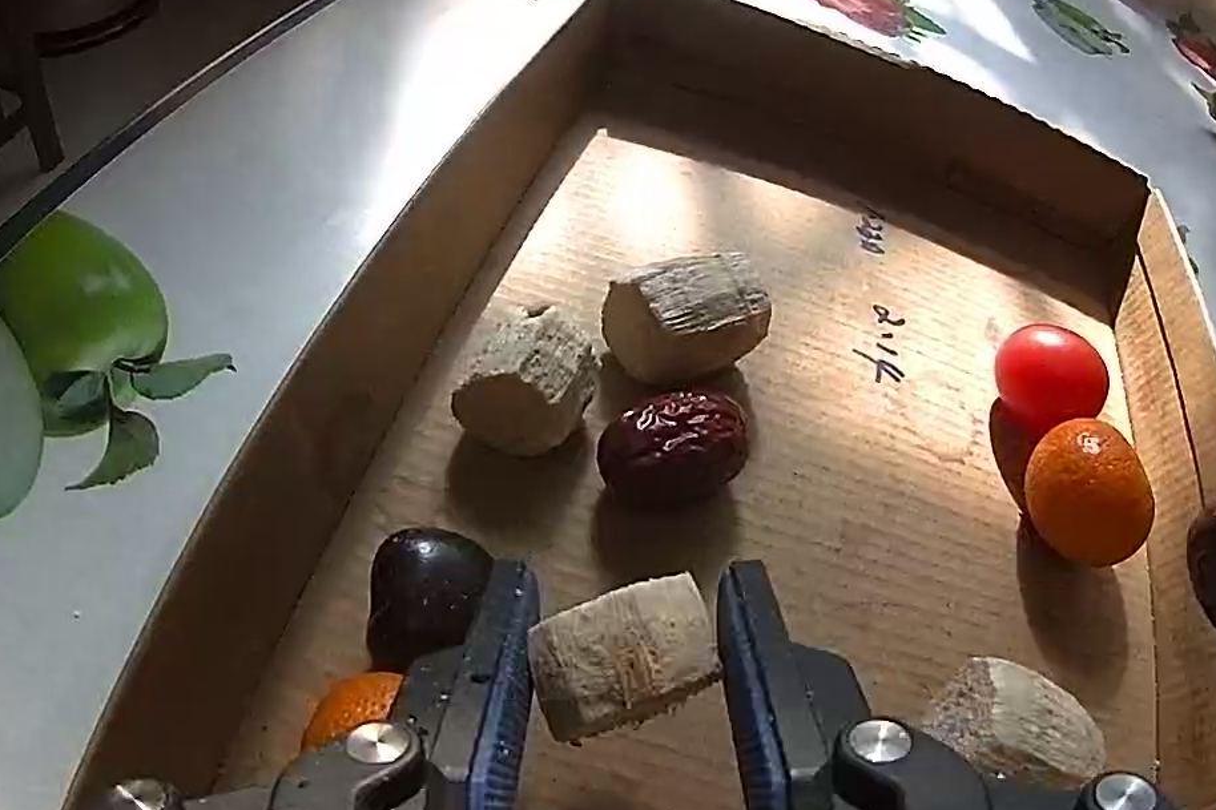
Please compute the straight-line distance between the red tomato near <1050, 378> and the pale beige chunk near <629, 653>. -> Around 14.0 centimetres.
What's the actual width across the dark date near <673, 450>? -> About 2.2 centimetres across.
From the image, estimate how long the dark date near <673, 450> really is. -> 3.1 centimetres, roughly.
What's the z-distance of the pale beige chunk near <629, 653> from the camera? -> The camera is 10.4 centimetres from the pale beige chunk near <629, 653>.
